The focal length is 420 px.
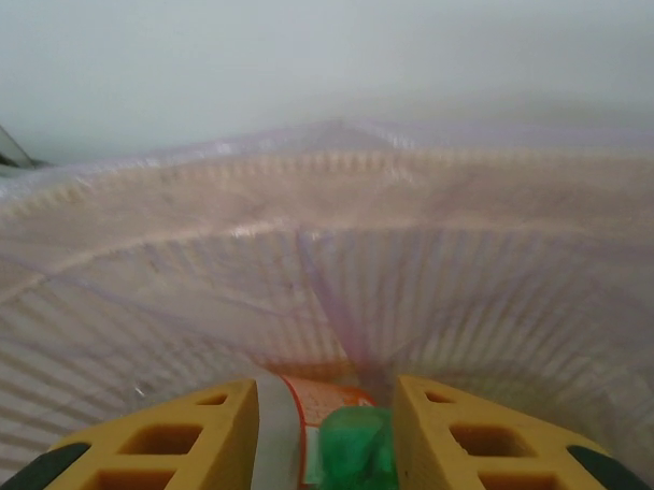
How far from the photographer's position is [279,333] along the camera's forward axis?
0.136m

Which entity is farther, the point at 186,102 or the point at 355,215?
the point at 186,102

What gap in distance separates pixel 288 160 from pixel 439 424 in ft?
0.185

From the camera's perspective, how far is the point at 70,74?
459mm

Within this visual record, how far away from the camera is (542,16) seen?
10.63 inches

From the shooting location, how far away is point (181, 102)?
1.445 ft

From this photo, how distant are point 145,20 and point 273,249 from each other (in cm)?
36.1

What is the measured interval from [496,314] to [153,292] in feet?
0.329

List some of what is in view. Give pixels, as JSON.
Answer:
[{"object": "green bottle", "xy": [354, 446]}]

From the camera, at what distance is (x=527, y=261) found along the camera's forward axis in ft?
0.329

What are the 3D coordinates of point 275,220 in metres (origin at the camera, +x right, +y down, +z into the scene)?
(-0.012, -0.006, 0.097)

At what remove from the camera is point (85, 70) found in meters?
0.446

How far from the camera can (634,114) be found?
11.93 inches

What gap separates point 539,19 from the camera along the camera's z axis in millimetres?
272

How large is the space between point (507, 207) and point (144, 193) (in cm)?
7.7

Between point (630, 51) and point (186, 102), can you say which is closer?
point (630, 51)

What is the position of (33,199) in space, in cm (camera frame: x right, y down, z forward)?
(-6.1, -0.9, 8.7)

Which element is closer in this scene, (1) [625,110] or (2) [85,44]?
(1) [625,110]
